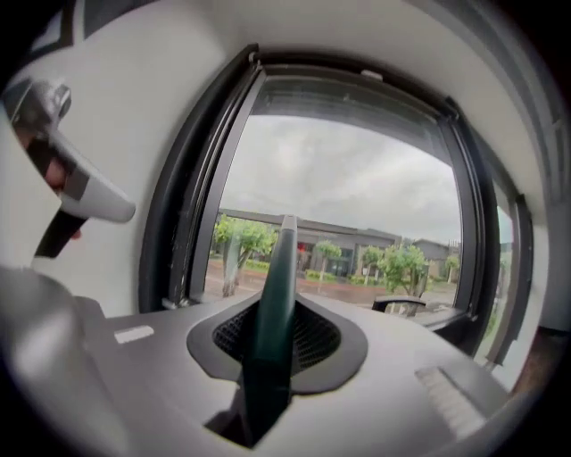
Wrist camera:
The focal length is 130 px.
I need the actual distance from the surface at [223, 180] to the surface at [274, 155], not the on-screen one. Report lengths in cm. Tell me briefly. Somewhere around 15.6 cm.
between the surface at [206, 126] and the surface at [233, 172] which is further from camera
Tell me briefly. the surface at [233, 172]
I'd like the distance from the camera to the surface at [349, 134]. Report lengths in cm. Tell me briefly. Approximately 34.4 cm.
